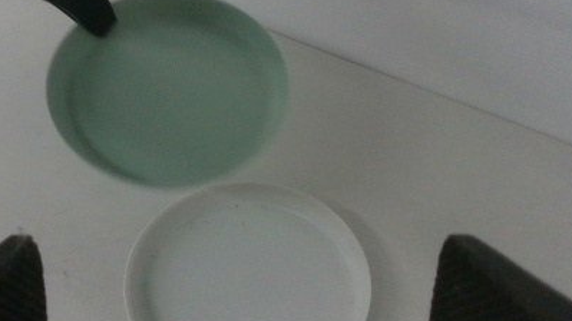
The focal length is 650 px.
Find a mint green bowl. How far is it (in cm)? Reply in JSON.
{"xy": [167, 90], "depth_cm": 51.1}
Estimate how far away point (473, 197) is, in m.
0.562
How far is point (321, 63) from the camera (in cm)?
68.6
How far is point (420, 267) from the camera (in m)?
0.519
